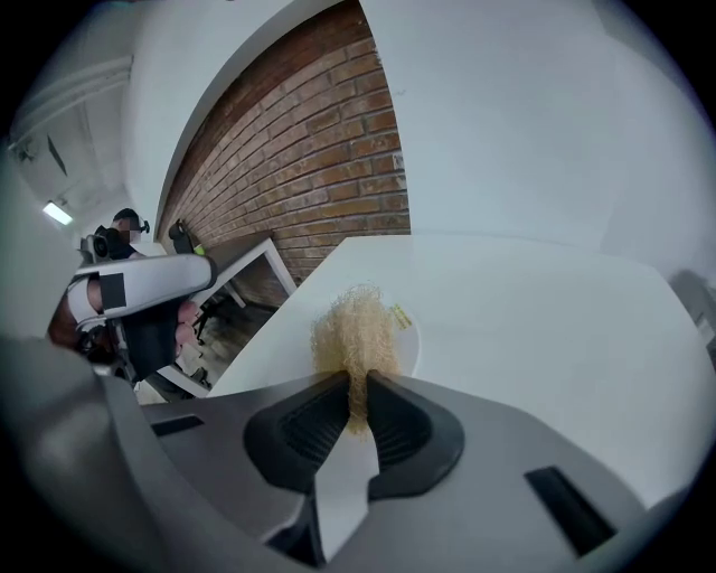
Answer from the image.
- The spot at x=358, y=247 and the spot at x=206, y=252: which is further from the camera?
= spot at x=206, y=252
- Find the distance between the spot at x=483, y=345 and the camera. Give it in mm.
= 134
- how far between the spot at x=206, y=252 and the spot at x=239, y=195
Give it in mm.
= 654
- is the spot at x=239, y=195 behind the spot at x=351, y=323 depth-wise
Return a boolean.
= True
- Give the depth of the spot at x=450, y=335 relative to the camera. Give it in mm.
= 152
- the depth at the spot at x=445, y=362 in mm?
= 134
